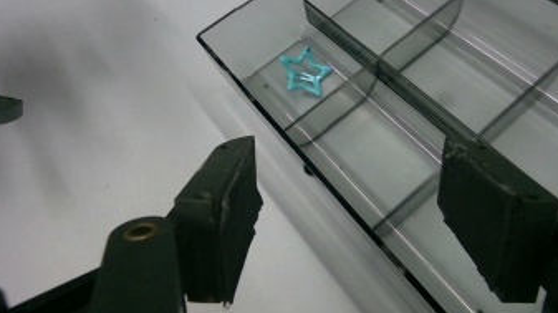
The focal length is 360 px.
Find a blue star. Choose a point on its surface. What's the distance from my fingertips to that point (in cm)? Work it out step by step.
Where the fingertips would meet: pixel (347, 162), depth: about 11.2 cm
Blue star: pixel (303, 80), depth: about 20.3 cm
Forward = object depth - fingertip depth = 20.3 - 11.2 = 9.1 cm
Right of the fingertips: about -1.7 cm
Down from the fingertips: about -4.1 cm
Straight-line distance = sqrt(forward^2 + right^2 + down^2) = sqrt(9.1^2 + (-1.7)^2 + (-4.1)^2) = 10.1 cm
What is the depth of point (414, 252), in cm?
15.3
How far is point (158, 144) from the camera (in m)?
0.204
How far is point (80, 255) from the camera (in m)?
0.181
